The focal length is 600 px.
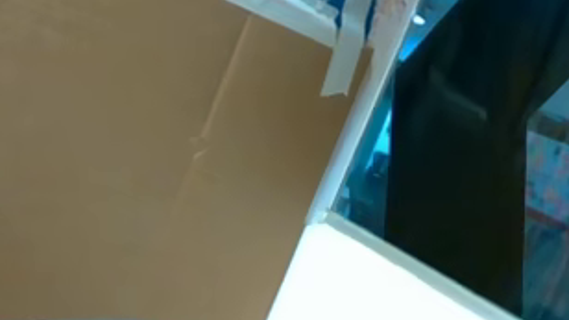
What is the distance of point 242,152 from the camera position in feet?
2.18

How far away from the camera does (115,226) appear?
0.59 meters

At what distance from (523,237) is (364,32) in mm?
305

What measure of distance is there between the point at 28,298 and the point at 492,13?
1.926 ft

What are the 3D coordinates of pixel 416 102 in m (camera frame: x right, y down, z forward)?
(0.171, -0.074, 0.760)

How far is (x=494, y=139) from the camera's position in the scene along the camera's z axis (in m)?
0.68

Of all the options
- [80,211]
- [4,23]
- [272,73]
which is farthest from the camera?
[272,73]

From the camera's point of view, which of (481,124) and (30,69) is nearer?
(30,69)

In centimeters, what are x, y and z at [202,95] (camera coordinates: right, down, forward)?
(-7.9, -6.4, 60.5)

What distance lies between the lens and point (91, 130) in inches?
21.44

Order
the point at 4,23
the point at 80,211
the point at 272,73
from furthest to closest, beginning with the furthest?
the point at 272,73
the point at 80,211
the point at 4,23

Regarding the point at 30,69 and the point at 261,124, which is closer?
the point at 30,69

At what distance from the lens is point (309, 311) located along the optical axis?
2.551ft

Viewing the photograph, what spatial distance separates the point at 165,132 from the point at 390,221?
315 millimetres

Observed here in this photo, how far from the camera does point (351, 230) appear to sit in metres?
0.79

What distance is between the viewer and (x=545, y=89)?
652 millimetres

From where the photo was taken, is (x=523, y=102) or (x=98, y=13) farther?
(x=523, y=102)

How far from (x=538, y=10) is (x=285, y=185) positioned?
0.36 m

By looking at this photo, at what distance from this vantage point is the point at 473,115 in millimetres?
706

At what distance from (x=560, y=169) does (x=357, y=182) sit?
26.5cm

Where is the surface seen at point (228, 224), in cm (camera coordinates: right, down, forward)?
(-6.1, 7.2, 68.8)

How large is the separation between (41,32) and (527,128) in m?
0.50

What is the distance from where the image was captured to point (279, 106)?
67.6cm
